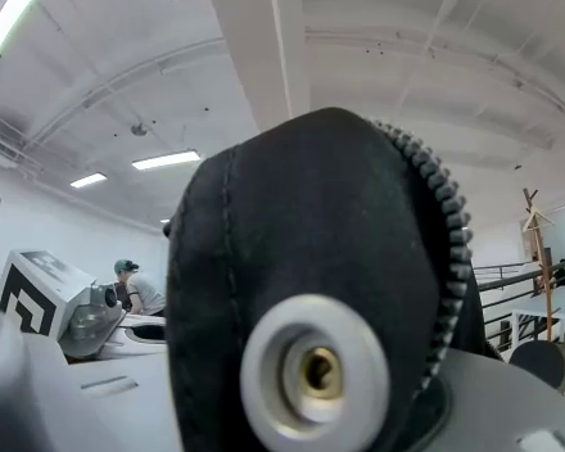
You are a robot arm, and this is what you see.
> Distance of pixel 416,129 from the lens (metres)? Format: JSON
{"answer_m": 2.72}
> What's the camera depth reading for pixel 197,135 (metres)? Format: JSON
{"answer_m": 3.39}
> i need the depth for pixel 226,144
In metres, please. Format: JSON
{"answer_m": 3.68}
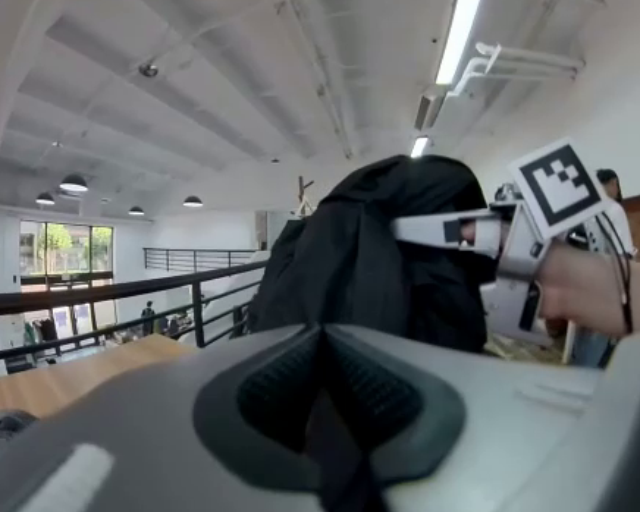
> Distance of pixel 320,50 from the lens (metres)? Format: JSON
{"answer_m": 1.98}
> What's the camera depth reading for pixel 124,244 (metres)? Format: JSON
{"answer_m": 6.48}
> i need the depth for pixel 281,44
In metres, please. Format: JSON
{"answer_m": 1.92}
